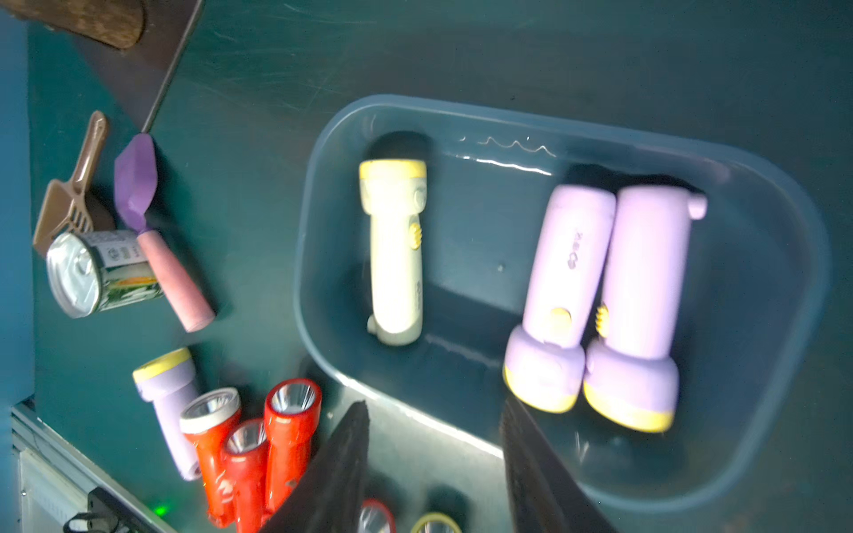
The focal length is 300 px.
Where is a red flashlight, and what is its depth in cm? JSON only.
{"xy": [247, 447], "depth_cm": 27.6}
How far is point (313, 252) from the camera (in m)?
0.192
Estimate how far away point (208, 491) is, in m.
0.293
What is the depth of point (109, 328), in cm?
37.8
